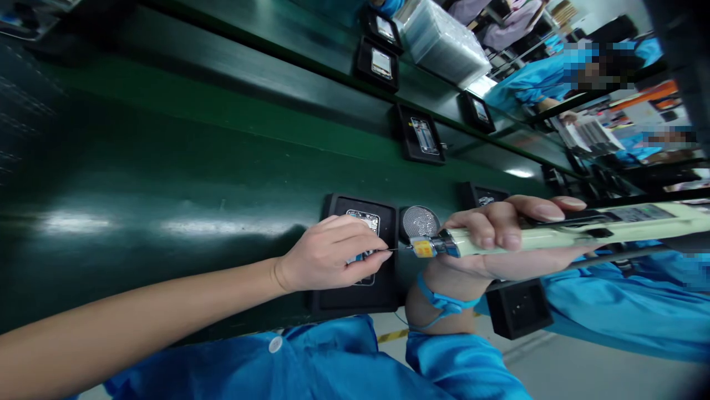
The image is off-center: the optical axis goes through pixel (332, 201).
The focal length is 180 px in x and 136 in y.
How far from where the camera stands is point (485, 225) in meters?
0.144

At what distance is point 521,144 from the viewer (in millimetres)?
1137

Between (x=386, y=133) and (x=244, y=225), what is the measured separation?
0.455 metres

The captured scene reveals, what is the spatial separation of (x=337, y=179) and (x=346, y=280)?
248 millimetres

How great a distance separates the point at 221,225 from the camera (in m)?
0.251

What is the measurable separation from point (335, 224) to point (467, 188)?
0.592 m

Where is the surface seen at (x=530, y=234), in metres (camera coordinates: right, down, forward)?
(0.156, 0.034, 0.139)

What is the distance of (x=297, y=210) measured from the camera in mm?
304

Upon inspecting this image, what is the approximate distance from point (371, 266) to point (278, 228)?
0.165 m

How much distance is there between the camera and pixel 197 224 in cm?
23.9

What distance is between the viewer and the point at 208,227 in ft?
0.796

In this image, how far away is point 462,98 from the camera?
0.786m

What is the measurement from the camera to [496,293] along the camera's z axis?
1.394 feet

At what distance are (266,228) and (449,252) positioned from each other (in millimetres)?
239

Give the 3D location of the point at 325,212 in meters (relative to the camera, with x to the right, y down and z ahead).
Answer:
(-0.014, 0.028, 0.328)

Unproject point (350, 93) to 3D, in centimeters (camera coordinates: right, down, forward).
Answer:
(5.1, -39.1, 48.5)

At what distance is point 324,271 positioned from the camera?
0.164 meters

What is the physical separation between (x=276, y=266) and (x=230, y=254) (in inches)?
3.93
